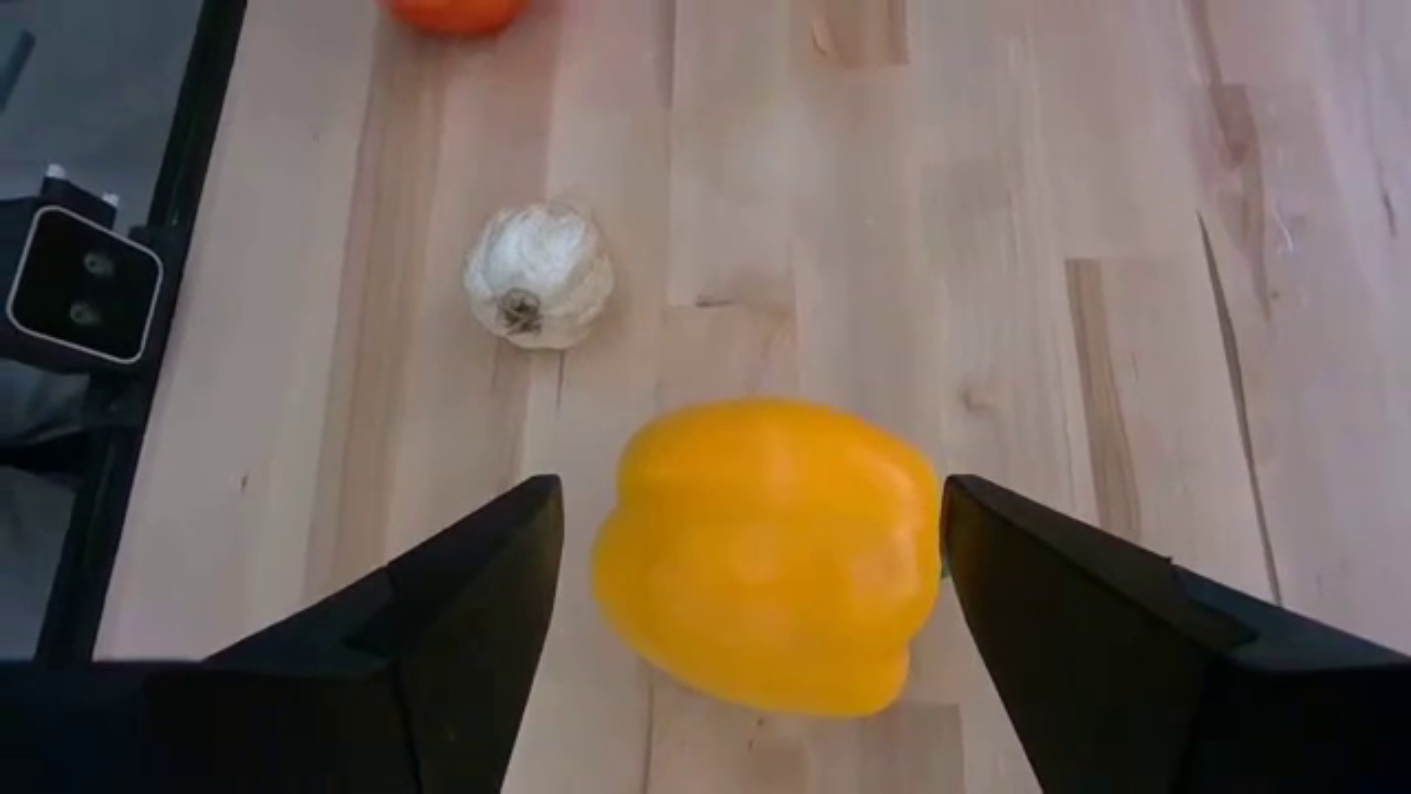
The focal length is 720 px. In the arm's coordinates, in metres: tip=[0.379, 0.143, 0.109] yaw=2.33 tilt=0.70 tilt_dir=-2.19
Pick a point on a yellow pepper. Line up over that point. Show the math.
Yellow pepper: at (766, 554)
Going straight down, the gripper lands at: (789, 548)
Error right in the image ≈ -0.005 m
Error up in the image ≈ -0.001 m
Image right, in the arm's axes = (cos(yaw), sin(yaw)) = (cos(2.33), sin(2.33)) = (-0.688, 0.725)
Image up, in the arm's axes = (-sin(yaw), cos(yaw)) = (-0.725, -0.688)
Move = error right × image right + error up × image up = -0.005 × (-0.688, 0.725) + (-0.001) × (-0.725, -0.688) = (0.004, -0.003) m
Goal = tip + move = (0.379, 0.143) + (0.004, -0.003) = (0.383, 0.140) m
Distance to move = √(0.004² + (-0.003)²) = 0.005 m
Lined up to begin with (within 0.02 m)? 0.005 < 0.02, so yes
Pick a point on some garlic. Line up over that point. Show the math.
Garlic: at (536, 263)
Going straight down, the gripper lands at: (789, 548)
Error right in the image ≈ -0.070 m
Error up in the image ≈ 0.084 m
Image right, in the arm's axes = (cos(yaw), sin(yaw)) = (cos(2.33), sin(2.33)) = (-0.688, 0.725)
Image up, in the arm's axes = (-sin(yaw), cos(yaw)) = (-0.725, -0.688)
Move = error right × image right + error up × image up = -0.070 × (-0.688, 0.725) + 0.084 × (-0.725, -0.688) = (-0.013, -0.109) m
Goal = tip + move = (0.379, 0.143) + (-0.013, -0.109) = (0.366, 0.034) m
Distance to move = √((-0.013)² + (-0.109)²) = 0.110 m
Lined up to begin with (within 0.02 m)? 0.110 ≥ 0.02, so no
